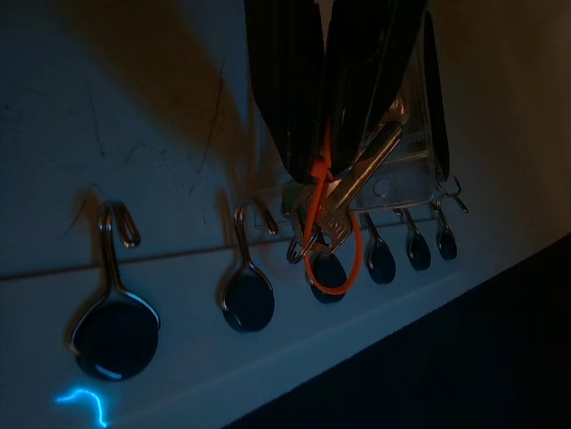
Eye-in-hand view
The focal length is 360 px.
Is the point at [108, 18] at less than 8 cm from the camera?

No.

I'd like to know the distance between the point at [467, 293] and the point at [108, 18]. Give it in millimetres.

Approximately 234 mm.

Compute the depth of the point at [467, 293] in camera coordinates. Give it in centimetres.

Looks like 22.6 cm.

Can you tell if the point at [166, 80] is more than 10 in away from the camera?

No.

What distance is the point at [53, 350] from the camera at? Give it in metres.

Its depth is about 0.079 m.

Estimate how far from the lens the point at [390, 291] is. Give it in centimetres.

Estimated at 17.1 cm.

